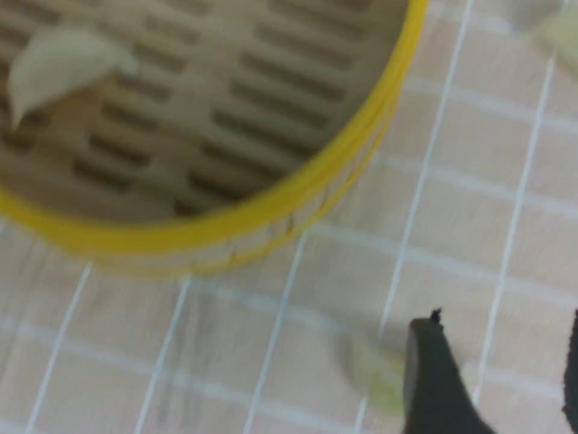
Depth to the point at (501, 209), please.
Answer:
27.2 cm.
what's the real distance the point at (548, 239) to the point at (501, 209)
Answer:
2.6 cm.
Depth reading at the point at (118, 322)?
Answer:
26.5 cm.
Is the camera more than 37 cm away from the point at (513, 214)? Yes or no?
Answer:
No.
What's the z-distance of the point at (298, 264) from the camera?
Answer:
26.9 cm.
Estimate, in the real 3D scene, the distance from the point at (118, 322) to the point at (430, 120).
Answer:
18.6 cm.
